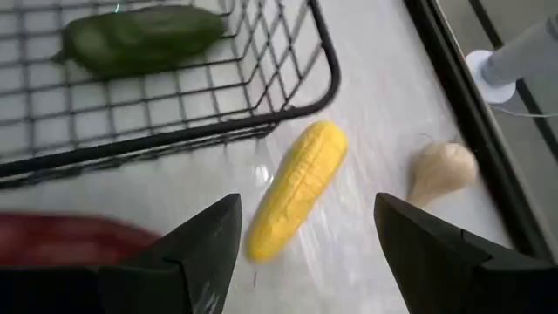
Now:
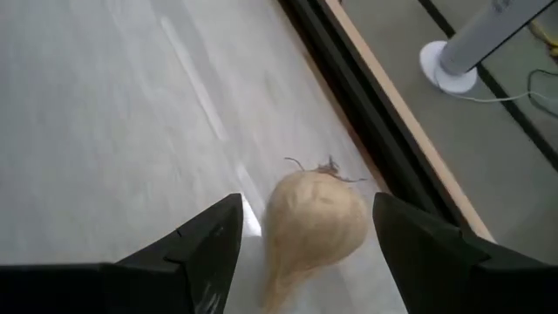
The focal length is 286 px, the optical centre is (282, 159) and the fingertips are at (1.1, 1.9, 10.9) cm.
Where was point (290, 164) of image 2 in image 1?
[424, 138]
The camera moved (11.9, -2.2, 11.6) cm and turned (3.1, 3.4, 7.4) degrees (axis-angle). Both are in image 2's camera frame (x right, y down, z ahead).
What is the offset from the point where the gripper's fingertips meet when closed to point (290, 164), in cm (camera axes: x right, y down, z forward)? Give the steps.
Same point in image 1: (424, 138)
Lens distortion: small
Without the rotation = (424, 138) rotated by (-3.1, -3.4, -7.4) degrees = (400, 137)
Shift in x = 400 - 290 = 110 px
Pixels from centre = 400 - 282 = 118 px
Depth = (focal length * move right - pixels from centre * move ahead) / shift = (286 * 11.9 - 118 * 11.6) / 110 = (3403.4 - 1368.8) / 110 = 2034.6 / 110 = 18.5 cm
Right of the camera = (x - centre x) * depth / focal length = (290 - 282) * 18.5 / 286 = 0.5 cm
Down from the camera = (y - centre y) * depth / focal length = (164 - 159) * 18.5 / 286 = 0.3 cm
Offset = (right, down, depth) - fingertips = (0.5, 0.3, 18.5) - (1.1, 1.9, 10.9) = (-0.6, -1.6, 7.6) cm
Would closing now pinch that exact spot? no
